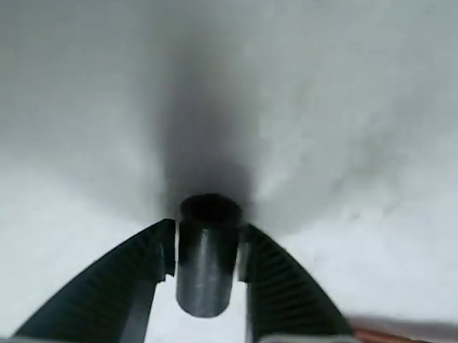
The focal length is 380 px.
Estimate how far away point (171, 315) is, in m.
0.162
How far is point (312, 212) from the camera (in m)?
0.123
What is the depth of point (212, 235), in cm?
11.3
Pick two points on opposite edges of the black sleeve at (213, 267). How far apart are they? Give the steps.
Real size ≈ 4.3 cm
Edge pixels: (212, 316), (217, 193)
Size in pixels = √((217 − 212)² + (316 − 193)²) = 123 px
